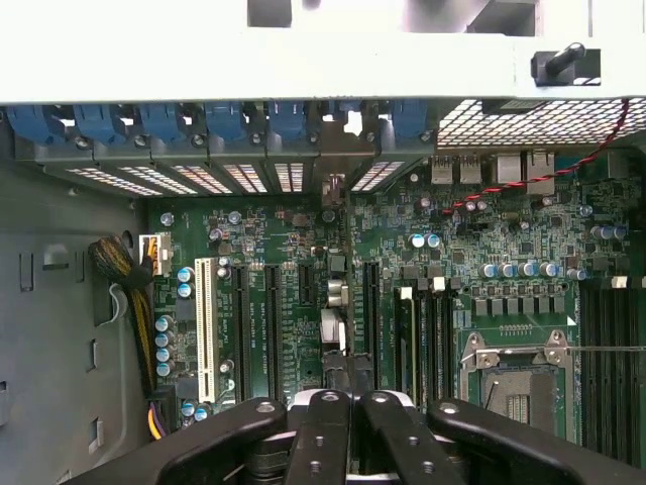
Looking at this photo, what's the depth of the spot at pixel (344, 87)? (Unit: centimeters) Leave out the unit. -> 10.1
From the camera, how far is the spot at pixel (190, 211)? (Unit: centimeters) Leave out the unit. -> 24.6
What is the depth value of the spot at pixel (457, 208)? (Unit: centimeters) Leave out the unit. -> 25.1
